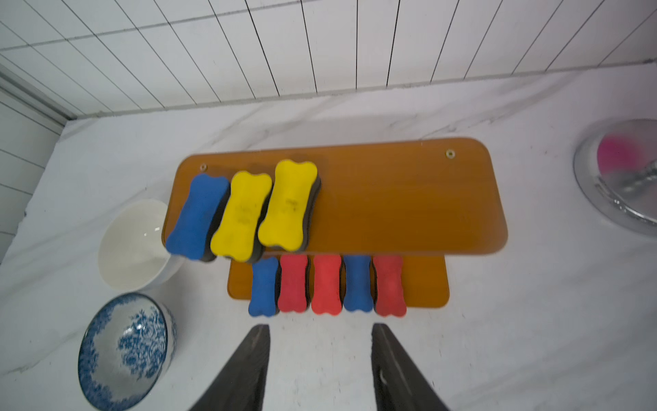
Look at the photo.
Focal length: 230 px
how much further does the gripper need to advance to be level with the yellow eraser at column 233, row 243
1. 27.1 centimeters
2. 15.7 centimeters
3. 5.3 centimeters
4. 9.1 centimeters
4.

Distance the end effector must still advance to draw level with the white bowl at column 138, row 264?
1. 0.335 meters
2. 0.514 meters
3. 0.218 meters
3.

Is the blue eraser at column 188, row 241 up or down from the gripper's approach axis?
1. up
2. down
2.

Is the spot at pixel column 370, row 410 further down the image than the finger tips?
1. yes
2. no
1.

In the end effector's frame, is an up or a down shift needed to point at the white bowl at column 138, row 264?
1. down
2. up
1.

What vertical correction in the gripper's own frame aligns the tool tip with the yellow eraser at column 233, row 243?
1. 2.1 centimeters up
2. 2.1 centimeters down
2.

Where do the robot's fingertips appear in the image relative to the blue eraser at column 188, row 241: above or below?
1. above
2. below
2.

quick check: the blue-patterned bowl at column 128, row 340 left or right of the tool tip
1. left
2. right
1.

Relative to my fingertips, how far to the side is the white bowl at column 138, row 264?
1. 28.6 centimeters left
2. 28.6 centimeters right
1.

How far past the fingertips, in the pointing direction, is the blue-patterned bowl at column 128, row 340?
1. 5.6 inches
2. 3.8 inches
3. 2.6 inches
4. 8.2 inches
1.

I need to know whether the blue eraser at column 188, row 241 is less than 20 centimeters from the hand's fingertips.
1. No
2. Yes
2.

